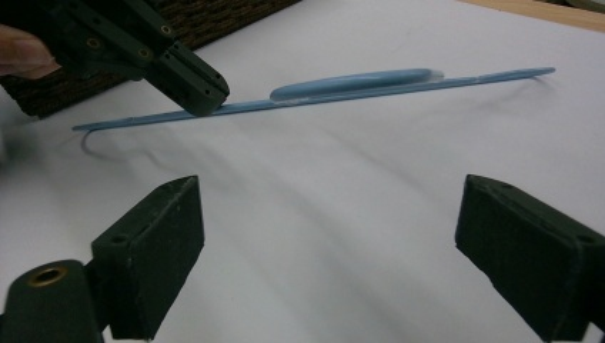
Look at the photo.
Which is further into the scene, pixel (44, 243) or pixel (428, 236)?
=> Pixel (44, 243).
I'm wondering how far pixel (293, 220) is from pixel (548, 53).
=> Approximately 27.5 cm.
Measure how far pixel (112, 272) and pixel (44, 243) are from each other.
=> Approximately 19.2 cm.
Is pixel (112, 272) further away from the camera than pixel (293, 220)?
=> No.
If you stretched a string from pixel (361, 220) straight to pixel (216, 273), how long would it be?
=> Approximately 8.9 cm.
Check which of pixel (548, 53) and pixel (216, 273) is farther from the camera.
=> Pixel (548, 53).
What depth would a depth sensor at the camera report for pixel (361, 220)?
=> Approximately 18.5 cm.
